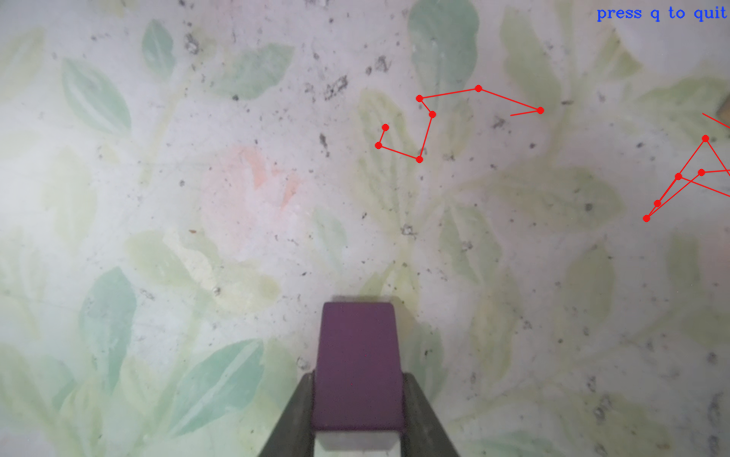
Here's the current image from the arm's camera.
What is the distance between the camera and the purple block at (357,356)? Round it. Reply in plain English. Roughly 0.09 meters.
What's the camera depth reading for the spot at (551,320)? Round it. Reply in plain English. Maybe 0.11 meters.
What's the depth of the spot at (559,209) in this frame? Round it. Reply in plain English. Maybe 0.11 meters.
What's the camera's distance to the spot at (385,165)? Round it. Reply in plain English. Approximately 0.11 meters.
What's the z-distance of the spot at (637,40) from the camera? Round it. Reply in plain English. About 0.11 meters.
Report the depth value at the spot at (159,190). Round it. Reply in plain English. 0.11 meters, roughly.
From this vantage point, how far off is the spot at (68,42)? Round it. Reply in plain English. Its depth is about 0.11 meters.
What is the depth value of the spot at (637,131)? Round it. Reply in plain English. That's 0.11 meters.
